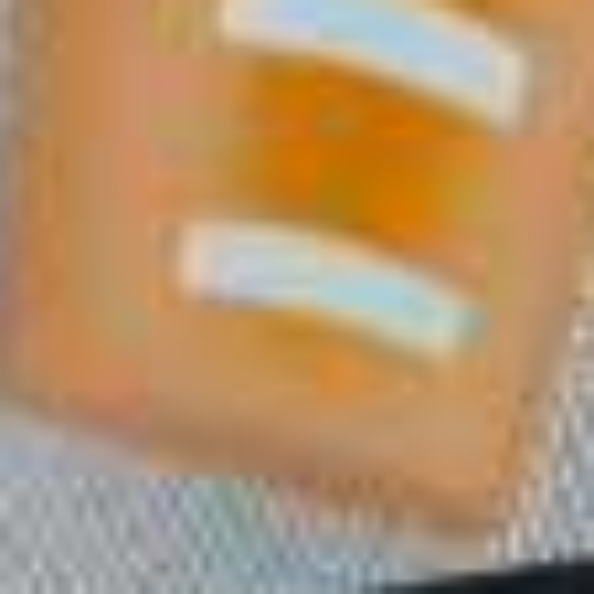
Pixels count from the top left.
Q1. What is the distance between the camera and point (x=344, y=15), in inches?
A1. around 3.6 inches

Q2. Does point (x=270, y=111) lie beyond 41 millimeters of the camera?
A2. yep

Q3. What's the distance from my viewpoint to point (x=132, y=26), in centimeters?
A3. around 9.2 centimeters

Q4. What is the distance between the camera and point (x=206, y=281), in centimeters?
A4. around 9.8 centimeters

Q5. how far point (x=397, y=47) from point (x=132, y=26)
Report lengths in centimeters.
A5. around 1.9 centimeters

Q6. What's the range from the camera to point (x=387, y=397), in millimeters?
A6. around 103 millimeters

